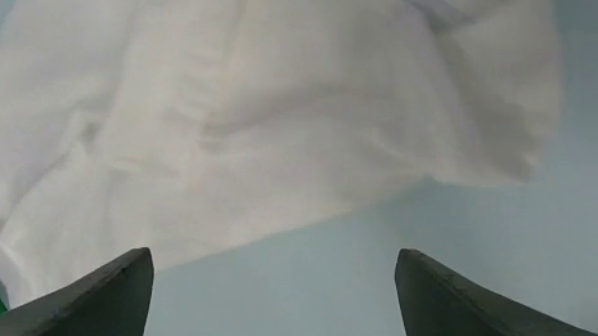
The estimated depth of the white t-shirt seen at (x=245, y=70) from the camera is 26.2 cm.
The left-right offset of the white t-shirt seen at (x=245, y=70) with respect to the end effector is 1.5 cm left.
